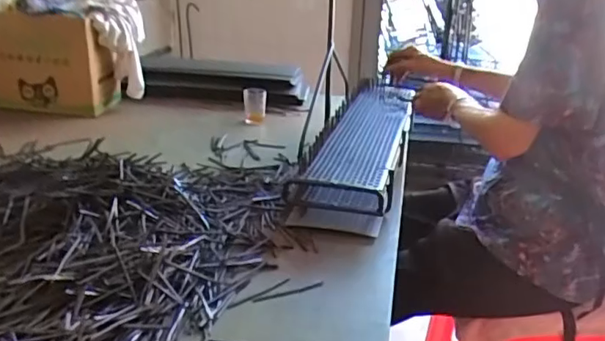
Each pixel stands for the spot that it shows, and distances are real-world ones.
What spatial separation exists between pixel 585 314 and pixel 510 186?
0.791 ft

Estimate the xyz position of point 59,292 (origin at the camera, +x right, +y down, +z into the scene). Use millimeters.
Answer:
(-262, 132, 601)

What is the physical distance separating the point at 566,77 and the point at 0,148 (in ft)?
3.600

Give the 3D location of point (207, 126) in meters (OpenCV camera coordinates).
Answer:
(-0.261, -0.120, 1.521)

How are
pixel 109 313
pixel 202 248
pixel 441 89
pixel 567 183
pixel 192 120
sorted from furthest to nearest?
pixel 192 120 > pixel 441 89 > pixel 567 183 > pixel 202 248 > pixel 109 313

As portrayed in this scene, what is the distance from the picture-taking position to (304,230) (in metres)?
0.855

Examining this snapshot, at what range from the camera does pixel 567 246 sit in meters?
0.836

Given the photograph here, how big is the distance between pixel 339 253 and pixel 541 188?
0.330 meters

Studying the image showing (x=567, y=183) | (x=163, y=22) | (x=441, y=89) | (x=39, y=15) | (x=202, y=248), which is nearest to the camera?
(x=202, y=248)

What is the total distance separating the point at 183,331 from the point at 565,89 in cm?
61.4

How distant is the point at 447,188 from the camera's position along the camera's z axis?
1.169 metres

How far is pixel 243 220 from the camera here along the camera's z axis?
86.5 cm

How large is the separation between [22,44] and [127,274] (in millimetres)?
979

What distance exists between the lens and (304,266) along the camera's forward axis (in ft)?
2.522

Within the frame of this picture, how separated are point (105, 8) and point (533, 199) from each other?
1073mm

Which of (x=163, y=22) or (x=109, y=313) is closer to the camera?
(x=109, y=313)

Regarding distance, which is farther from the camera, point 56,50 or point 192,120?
point 192,120

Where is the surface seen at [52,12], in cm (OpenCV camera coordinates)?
(-60.8, -38.5, 135.0)

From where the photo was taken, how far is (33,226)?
79.0 centimetres

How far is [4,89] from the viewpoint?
1443 millimetres

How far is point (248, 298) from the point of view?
690 mm

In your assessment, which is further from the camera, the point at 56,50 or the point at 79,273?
the point at 56,50

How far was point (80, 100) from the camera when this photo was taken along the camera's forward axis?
4.706 ft
